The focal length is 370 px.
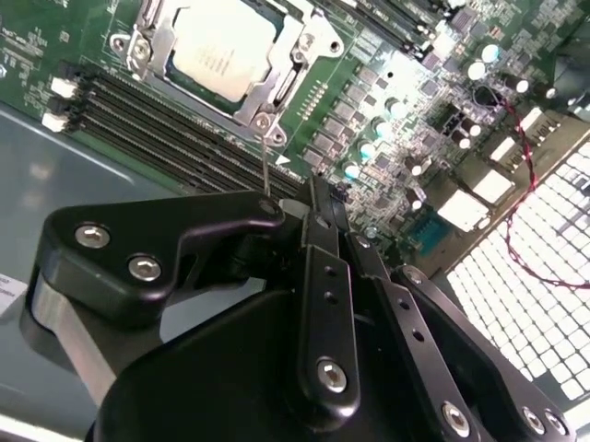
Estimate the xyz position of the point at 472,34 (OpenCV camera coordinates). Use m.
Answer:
(0.088, -0.091, 0.178)

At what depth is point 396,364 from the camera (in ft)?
0.253

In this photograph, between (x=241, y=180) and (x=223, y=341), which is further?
(x=241, y=180)

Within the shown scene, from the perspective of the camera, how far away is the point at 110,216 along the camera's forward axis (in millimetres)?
77

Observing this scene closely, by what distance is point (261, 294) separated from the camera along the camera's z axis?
0.086 meters

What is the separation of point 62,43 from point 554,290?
0.257 m

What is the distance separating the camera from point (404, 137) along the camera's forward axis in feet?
0.670

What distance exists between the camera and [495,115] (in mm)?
196

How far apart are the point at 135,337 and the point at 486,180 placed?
7.07 inches

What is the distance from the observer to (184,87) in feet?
0.625

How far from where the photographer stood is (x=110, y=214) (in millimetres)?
78

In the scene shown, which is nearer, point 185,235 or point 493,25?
point 185,235

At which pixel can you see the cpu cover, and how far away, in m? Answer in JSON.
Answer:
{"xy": [294, 48], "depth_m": 0.180}

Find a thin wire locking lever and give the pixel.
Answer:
[265, 169]

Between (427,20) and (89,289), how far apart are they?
17.9 centimetres

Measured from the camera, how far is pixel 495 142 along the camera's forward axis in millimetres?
194

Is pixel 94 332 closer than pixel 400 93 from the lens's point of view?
Yes

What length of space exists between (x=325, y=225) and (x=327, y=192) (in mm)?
29

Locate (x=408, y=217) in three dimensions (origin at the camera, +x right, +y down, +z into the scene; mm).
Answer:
(72, -1, 229)
